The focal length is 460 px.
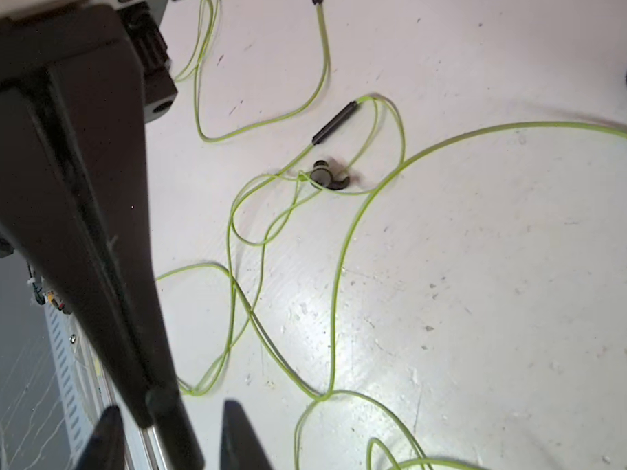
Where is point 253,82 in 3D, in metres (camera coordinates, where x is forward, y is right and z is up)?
(0.384, -0.051, 0.121)

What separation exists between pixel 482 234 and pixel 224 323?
0.187 meters

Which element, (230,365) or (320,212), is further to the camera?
(230,365)

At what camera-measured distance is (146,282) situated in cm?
10.8

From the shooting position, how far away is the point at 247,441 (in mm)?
86

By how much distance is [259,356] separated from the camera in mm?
339

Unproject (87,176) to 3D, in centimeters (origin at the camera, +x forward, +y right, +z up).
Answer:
(9.6, -5.1, 1.2)

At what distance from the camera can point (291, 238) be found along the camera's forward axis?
33.7 cm

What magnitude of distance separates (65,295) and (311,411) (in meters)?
0.236

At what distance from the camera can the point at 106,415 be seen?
0.287 ft

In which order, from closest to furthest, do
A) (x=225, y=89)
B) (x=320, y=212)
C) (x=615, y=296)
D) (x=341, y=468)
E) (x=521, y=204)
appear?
(x=615, y=296) < (x=521, y=204) < (x=341, y=468) < (x=320, y=212) < (x=225, y=89)

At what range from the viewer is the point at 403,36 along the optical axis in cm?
31.2

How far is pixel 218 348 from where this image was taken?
0.362 meters

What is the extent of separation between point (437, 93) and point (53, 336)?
46.0 cm

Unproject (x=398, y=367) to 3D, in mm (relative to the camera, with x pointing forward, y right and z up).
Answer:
(286, 40, -64)

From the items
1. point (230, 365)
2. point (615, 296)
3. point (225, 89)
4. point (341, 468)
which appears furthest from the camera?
point (225, 89)

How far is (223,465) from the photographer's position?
87mm

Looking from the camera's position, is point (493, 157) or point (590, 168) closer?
point (590, 168)

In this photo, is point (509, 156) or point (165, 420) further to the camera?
point (509, 156)

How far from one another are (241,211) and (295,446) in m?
0.154

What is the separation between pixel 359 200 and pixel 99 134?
0.753ft

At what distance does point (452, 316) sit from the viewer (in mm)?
275

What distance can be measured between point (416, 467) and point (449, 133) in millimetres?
164
